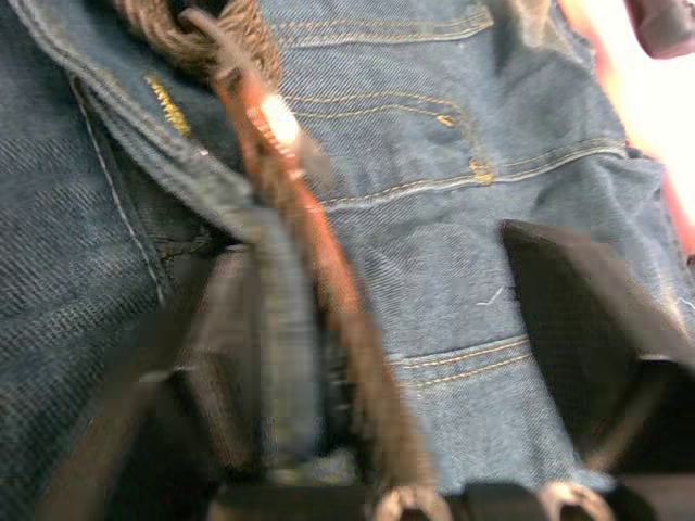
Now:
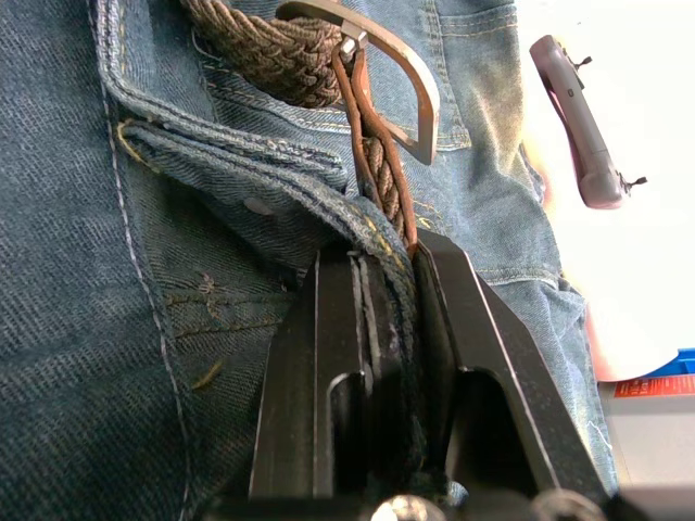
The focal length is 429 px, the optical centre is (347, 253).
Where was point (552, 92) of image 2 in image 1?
out of view
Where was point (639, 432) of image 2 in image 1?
out of view
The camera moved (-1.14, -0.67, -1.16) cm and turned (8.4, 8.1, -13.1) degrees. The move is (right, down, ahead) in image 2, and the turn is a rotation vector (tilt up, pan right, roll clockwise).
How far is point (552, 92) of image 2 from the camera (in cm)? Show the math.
Same point in image 1: out of view, so can't triangulate
Depth ≈ 50.3 cm
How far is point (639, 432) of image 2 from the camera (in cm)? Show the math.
Same point in image 1: out of view, so can't triangulate
Depth ≈ 38.7 cm
